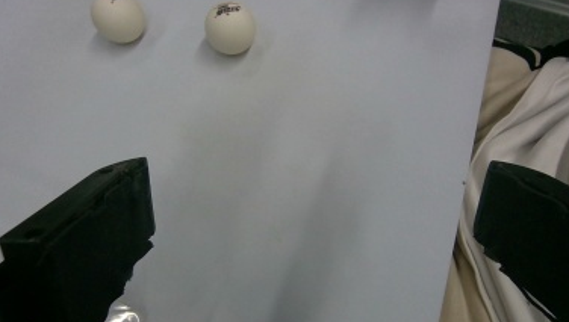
Quick one: depth of the surface at column 27, row 194?
Approx. 23.3 cm.
Estimate how far from the lens the surface at column 475, row 263 is.
Approx. 25.4 cm.
Can you tell me whether the surface at column 441, row 218 or the surface at column 445, row 70 is closer to the camera?
The surface at column 441, row 218.
Along the viewing direction, how far away is the surface at column 5, row 130?
Approx. 25.2 cm.
Depth reading at the surface at column 333, row 186?
Approx. 23.3 cm.
How long would a straight line from the surface at column 475, row 263 to the surface at column 27, row 194 be?
Approx. 33.8 cm.
I'd like to know the distance between the surface at column 333, row 186 and the surface at column 5, row 130.
Approx. 25.6 cm.
